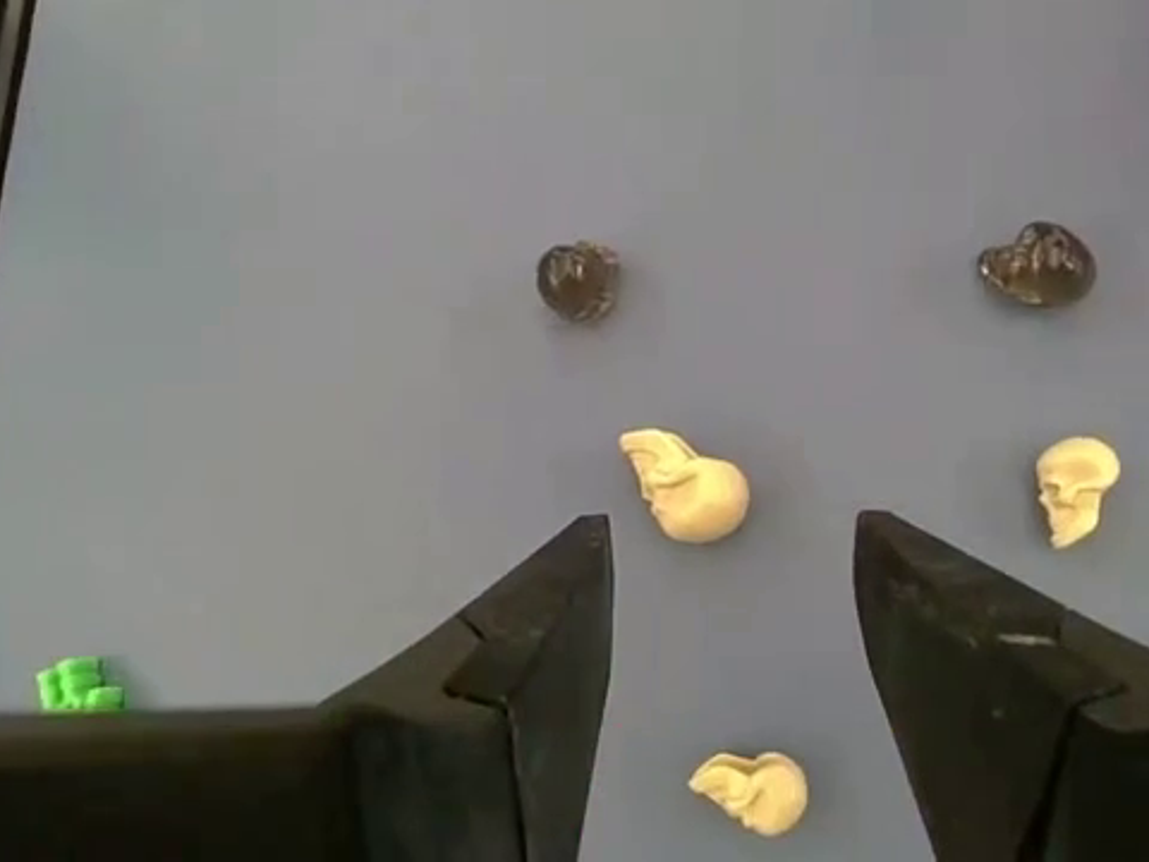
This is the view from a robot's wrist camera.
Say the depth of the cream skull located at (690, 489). 17.5 centimeters.
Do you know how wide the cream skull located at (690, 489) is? 1.9 centimeters.
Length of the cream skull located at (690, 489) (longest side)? 2.9 centimeters.
